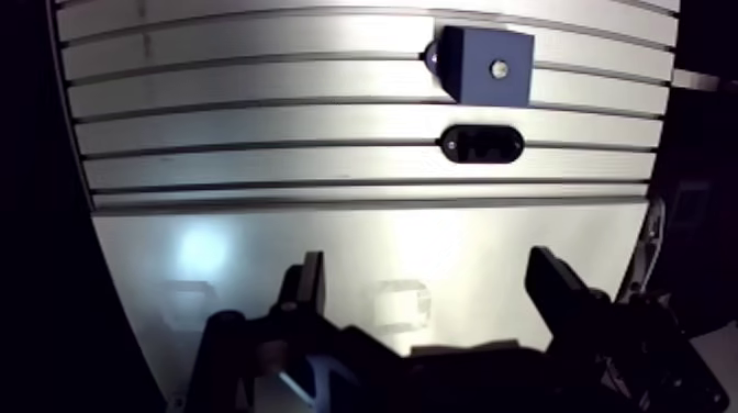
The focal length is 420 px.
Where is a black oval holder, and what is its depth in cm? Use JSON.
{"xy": [482, 143], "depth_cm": 47.0}
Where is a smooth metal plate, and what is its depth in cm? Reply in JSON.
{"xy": [276, 242], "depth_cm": 51.9}
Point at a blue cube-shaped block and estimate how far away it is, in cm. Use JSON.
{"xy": [485, 67], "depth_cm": 37.0}
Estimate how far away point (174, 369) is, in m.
0.629
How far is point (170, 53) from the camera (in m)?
0.412
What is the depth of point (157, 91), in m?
0.432
